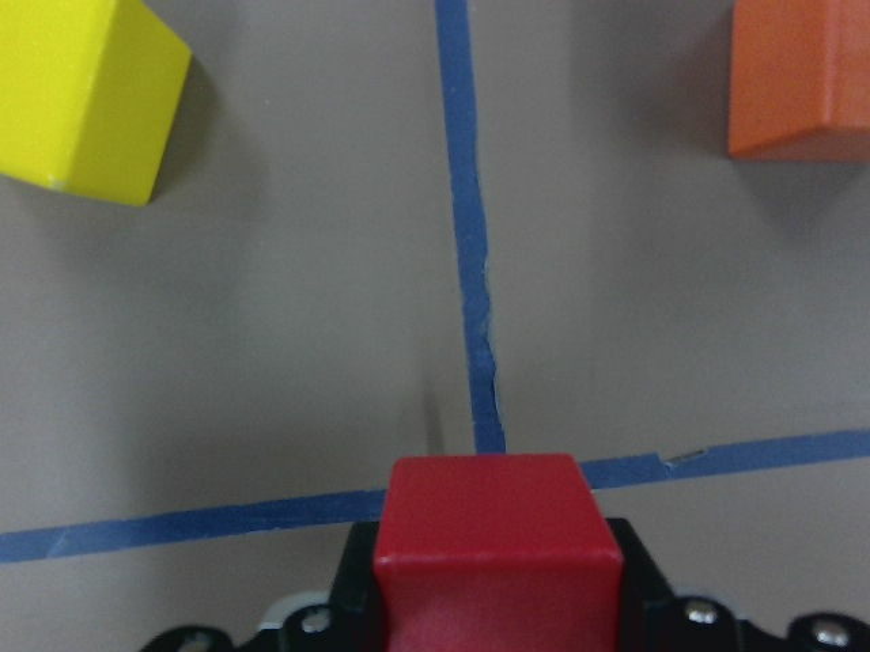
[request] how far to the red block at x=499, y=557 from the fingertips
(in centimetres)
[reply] 3.3 cm
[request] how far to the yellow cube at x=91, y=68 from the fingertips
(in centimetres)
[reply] 14.8 cm
